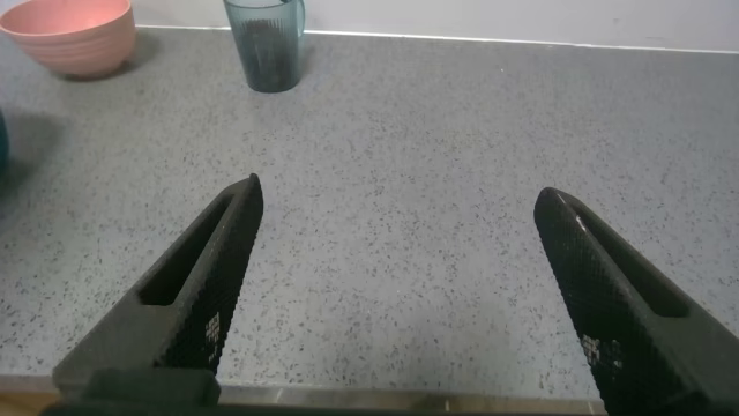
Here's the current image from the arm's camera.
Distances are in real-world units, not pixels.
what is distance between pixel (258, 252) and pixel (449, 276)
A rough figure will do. Around 6 in
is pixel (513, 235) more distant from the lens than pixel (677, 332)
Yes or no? Yes
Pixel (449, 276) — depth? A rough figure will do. Around 12 in
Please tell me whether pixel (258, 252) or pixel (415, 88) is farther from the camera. Pixel (415, 88)
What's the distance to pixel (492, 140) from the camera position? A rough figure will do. Around 17 in
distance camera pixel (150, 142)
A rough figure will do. Around 16 in
